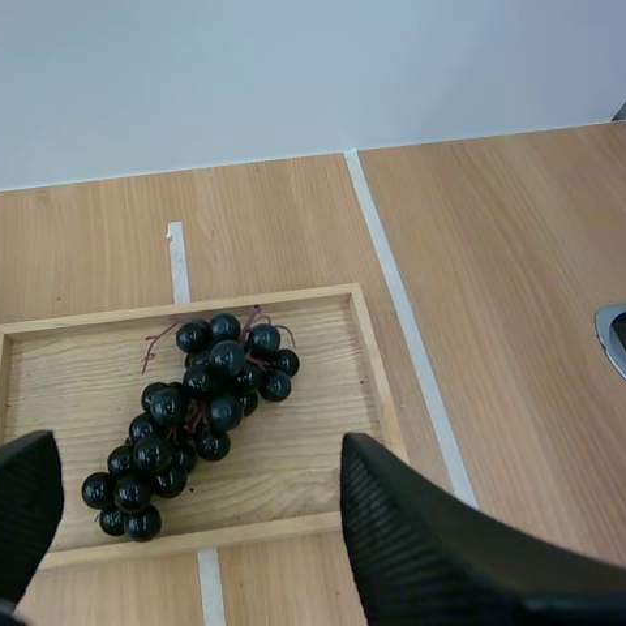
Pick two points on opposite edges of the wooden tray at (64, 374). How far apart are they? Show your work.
True size ≈ 15.8 cm
Edges: (175, 305), (202, 546)
Size in the image = sqrt((202 - 175)^2 + (546 - 305)^2) = 243 px
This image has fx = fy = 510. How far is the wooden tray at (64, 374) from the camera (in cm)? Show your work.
Depth = focal length * true size / size in the image = 510 * 15.8 / 243 = 33.2 cm
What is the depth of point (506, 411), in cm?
34.5
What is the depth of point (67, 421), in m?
0.33
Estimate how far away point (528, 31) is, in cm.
37.9
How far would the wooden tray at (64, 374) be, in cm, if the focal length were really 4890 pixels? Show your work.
Depth = focal length * true size / size in the image = 4890 * 15.8 / 243 = 318.0 cm
